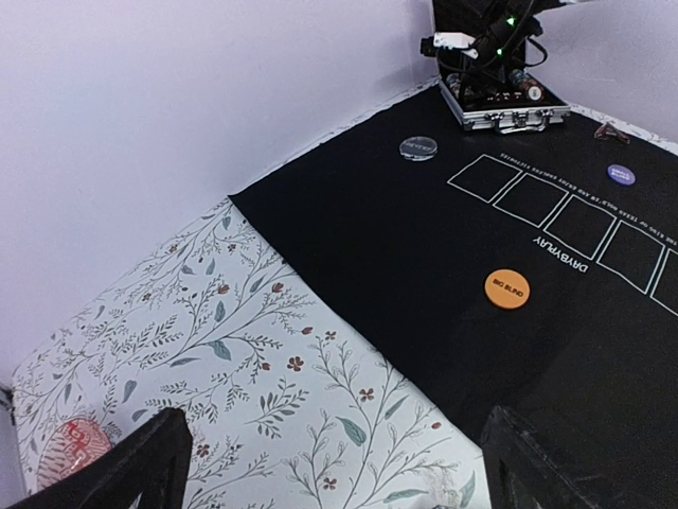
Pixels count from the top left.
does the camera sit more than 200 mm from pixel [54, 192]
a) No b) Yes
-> b
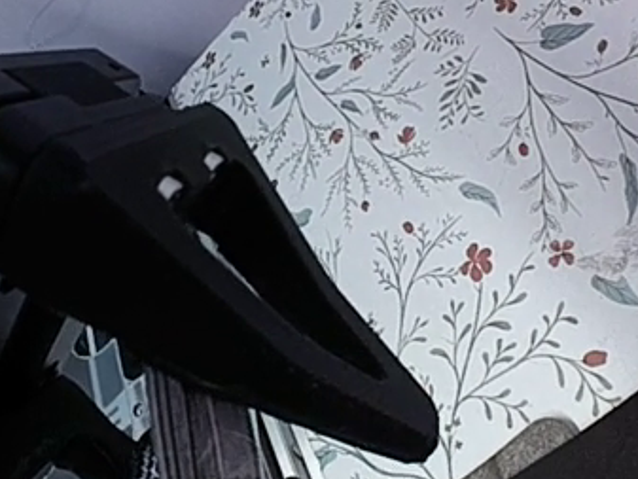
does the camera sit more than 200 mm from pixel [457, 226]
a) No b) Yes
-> b
